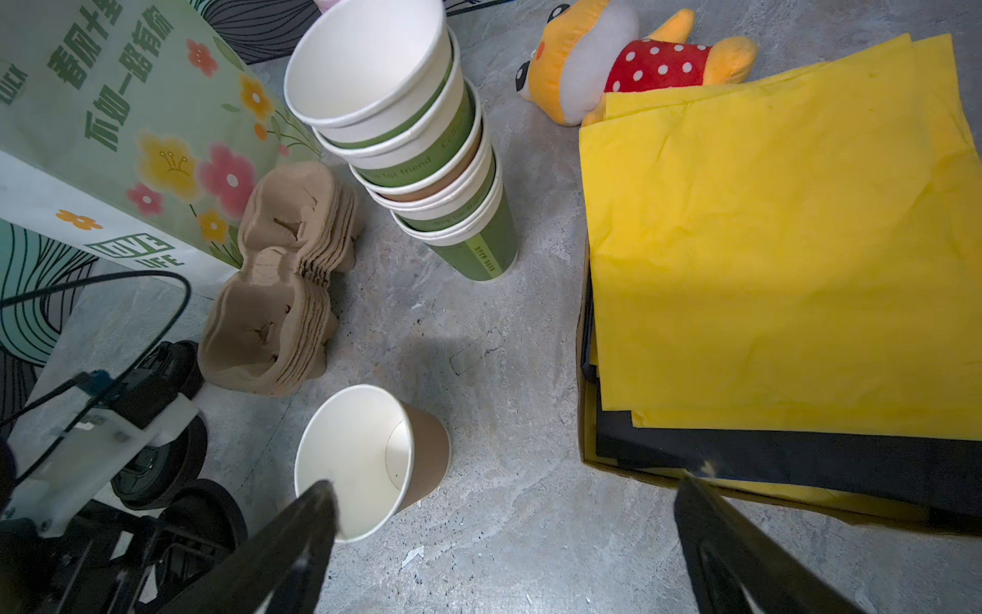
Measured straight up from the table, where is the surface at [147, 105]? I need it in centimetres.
17.2 cm
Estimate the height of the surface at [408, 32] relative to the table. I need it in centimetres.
19.3 cm
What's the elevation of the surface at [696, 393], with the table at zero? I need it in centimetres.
3.7 cm
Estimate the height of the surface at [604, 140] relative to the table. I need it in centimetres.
9.3 cm
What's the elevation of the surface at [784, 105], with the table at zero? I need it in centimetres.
8.6 cm
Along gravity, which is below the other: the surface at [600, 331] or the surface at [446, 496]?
The surface at [446, 496]
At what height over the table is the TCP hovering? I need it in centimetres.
19.7 cm
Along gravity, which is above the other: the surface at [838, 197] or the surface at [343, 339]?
The surface at [838, 197]
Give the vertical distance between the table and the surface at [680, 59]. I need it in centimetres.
6.2 cm
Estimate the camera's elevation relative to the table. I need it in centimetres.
29.9 cm
